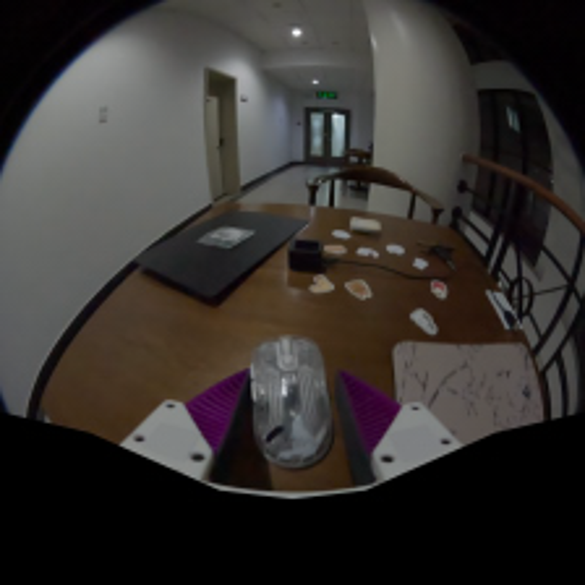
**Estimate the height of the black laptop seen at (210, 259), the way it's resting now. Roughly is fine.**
Approx. 19 millimetres.

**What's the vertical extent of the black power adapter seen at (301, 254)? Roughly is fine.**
Approx. 34 millimetres.

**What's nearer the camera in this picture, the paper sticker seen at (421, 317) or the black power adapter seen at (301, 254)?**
The paper sticker.

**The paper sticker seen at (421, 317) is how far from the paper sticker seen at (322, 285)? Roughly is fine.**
Approx. 146 millimetres.

